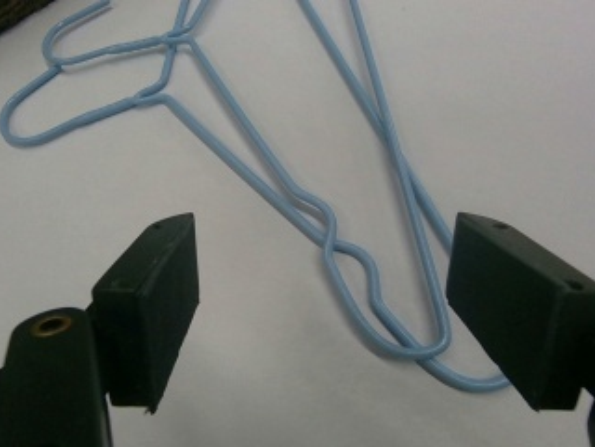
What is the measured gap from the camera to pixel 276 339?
0.544ft

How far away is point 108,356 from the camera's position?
68mm

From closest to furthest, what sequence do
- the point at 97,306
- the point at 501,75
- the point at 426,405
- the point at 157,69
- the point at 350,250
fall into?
1. the point at 97,306
2. the point at 426,405
3. the point at 350,250
4. the point at 501,75
5. the point at 157,69

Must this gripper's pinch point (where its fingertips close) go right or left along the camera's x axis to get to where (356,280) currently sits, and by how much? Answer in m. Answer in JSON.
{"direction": "right", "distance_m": 0.019}

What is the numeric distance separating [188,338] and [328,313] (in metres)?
0.060

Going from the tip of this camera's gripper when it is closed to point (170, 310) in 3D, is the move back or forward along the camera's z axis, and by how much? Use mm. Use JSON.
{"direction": "back", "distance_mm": 35}

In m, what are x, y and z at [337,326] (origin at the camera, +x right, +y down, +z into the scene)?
(0.016, 0.042, 0.165)

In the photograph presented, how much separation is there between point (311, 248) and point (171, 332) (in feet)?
0.354

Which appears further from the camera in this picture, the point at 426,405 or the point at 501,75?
the point at 501,75

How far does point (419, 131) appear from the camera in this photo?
0.201 meters

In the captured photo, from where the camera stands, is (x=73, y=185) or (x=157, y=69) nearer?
(x=73, y=185)

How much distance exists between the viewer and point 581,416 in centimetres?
13.9

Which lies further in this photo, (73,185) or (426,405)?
(73,185)

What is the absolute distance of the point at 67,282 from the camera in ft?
0.614

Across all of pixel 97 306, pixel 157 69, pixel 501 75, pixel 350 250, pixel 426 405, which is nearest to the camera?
pixel 97 306

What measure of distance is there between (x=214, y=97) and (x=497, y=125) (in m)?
0.148

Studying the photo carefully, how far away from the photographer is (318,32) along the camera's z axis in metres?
0.239

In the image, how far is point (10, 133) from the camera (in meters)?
0.230

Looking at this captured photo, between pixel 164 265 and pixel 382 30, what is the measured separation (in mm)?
212

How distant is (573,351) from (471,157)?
0.137 meters

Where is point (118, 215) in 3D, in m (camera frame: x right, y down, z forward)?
(-0.090, -0.004, 0.200)

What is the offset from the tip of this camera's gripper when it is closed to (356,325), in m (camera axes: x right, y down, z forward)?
(0.018, 0.035, 0.052)

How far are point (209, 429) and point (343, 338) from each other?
2.46 inches

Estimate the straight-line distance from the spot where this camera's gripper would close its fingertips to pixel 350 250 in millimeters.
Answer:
67

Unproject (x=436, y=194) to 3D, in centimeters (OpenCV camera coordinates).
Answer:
(6.3, -1.3, 18.6)

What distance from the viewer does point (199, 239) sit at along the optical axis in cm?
18.9

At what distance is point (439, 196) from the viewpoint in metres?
0.185
